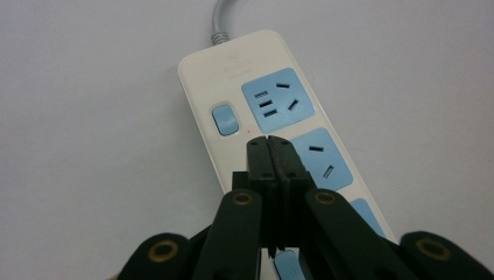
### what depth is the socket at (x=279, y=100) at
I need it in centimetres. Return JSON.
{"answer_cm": 14.8}

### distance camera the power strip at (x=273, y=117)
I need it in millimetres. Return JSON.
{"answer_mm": 145}

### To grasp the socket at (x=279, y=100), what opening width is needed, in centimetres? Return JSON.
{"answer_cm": 3.4}

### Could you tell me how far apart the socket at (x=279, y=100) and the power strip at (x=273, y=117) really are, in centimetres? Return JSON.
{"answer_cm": 1.1}

